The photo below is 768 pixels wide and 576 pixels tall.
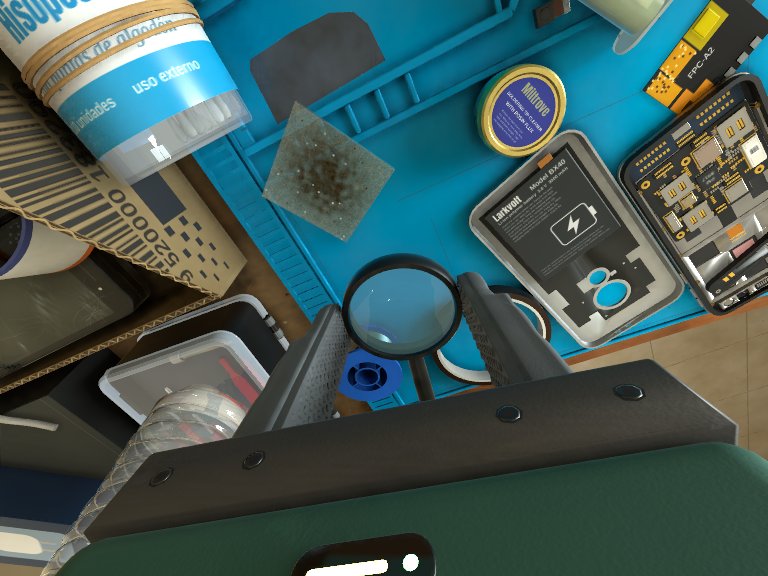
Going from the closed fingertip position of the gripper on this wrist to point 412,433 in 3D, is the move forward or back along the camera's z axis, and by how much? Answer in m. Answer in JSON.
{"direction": "back", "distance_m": 0.119}

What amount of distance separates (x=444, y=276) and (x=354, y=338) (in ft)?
0.19

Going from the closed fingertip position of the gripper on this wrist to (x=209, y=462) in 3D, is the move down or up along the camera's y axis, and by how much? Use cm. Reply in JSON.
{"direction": "down", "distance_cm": 2.5}

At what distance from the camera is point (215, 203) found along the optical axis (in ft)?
0.70

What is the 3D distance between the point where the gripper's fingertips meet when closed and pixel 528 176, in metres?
0.11

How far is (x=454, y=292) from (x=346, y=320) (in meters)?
0.06

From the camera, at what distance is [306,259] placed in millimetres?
232

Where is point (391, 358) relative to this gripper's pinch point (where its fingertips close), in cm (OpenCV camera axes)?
(-0.5, 2.8, 0.9)

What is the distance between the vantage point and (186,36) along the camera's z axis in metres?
0.13

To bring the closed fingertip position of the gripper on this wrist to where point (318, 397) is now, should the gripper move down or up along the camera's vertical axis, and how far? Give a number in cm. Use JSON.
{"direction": "down", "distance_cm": 2.8}

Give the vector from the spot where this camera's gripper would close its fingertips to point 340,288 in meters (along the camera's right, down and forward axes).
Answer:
(-0.039, -0.011, 0.058)

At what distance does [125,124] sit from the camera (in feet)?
0.41

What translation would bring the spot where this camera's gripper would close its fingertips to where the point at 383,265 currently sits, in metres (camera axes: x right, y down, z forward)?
(-0.010, -0.022, -0.020)

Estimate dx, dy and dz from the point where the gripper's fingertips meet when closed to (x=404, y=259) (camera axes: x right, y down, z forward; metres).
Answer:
(0.000, -0.025, -0.019)

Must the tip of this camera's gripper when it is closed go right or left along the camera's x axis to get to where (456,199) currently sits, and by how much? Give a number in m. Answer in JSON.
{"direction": "right", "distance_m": 0.034}

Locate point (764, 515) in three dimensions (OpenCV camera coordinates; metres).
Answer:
(0.042, 0.025, 0.039)

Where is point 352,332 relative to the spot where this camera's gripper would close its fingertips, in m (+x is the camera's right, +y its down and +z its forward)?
(-0.026, 0.012, 0.000)

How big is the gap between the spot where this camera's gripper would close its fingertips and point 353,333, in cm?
2.8

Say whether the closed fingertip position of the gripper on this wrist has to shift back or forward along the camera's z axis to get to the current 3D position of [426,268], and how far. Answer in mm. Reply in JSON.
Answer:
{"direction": "back", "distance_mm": 20}

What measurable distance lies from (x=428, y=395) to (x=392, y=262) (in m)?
0.09
